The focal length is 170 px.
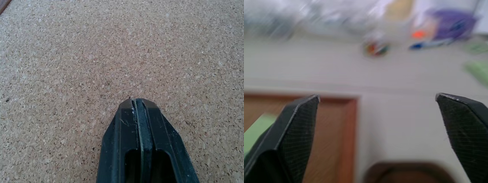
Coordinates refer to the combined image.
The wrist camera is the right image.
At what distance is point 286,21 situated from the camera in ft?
1.42

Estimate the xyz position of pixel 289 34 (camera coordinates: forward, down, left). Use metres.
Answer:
(0.443, -0.154, 0.204)

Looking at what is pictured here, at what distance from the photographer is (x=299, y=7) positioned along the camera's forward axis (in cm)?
41.6

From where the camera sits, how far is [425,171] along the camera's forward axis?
15.6 cm

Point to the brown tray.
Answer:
[412,181]

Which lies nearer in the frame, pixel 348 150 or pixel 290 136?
pixel 290 136

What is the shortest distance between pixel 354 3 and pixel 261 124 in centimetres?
35.7

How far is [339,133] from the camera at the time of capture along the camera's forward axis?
18.8 centimetres

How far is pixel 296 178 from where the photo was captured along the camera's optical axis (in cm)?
6.5

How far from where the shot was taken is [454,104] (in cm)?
8.4

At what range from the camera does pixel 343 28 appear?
43.2cm

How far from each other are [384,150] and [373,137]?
20mm

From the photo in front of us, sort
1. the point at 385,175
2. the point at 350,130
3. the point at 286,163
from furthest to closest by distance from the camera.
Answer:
the point at 350,130
the point at 385,175
the point at 286,163

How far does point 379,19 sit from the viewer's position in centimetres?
43.2

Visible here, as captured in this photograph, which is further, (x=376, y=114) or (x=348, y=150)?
(x=376, y=114)

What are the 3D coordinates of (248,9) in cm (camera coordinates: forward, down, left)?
(40.4, -20.5, 29.0)

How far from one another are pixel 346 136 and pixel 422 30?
0.42m

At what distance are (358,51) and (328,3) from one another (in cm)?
15.3
